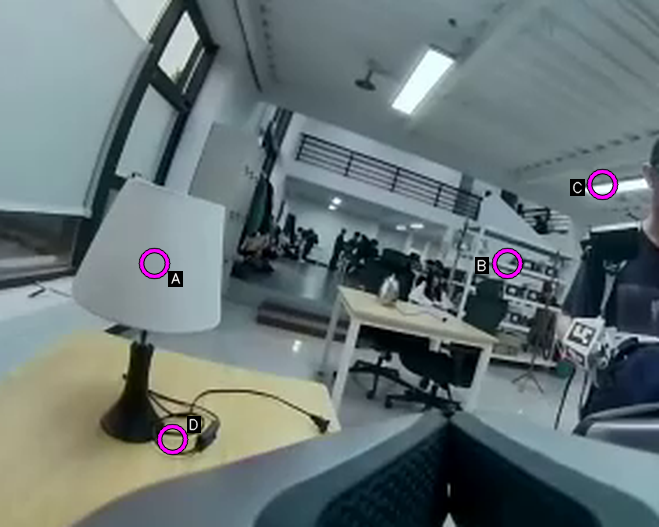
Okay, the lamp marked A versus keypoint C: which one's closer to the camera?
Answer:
lamp marked A
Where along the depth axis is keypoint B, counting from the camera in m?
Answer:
4.01
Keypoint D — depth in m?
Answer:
0.53
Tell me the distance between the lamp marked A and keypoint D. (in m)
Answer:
0.28
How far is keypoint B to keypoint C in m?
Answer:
1.53
